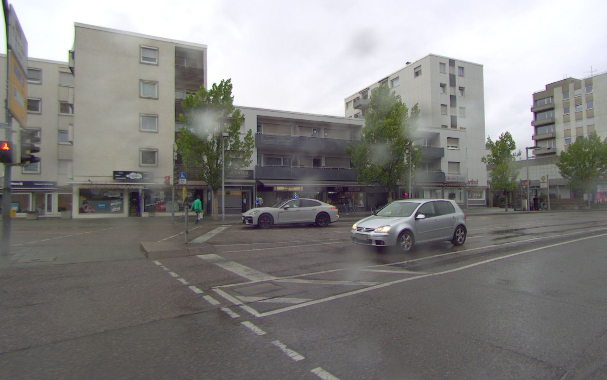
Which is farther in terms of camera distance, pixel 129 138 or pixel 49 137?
pixel 49 137

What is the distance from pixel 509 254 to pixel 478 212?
2061 cm

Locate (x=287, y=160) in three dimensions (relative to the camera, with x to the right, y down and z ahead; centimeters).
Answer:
(-154, -274, 3374)

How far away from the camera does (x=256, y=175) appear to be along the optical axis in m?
30.5

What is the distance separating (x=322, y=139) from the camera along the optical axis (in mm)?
33022

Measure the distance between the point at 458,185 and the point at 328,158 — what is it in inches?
690

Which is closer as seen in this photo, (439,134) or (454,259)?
(454,259)

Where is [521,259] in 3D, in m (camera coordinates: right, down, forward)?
(5.14, 1.57, 8.31)

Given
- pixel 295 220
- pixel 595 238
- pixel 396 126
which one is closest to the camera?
pixel 595 238

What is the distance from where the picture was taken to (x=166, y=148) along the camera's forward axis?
2883cm

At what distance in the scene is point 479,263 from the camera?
25.7ft

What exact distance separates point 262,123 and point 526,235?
24.1 m

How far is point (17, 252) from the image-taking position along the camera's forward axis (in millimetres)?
8731

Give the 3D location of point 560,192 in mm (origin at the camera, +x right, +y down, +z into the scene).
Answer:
(42559, 455, 58463)

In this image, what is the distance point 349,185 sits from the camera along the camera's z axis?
113ft

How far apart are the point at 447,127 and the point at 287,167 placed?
20994 millimetres

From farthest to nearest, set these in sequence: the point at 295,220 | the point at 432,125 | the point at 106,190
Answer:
1. the point at 432,125
2. the point at 106,190
3. the point at 295,220

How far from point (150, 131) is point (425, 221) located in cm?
2488

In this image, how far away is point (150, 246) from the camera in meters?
9.18

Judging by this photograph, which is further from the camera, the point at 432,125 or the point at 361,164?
the point at 432,125

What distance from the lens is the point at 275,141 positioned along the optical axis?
30952 mm

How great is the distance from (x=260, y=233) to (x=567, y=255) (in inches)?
382

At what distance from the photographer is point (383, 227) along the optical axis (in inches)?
388
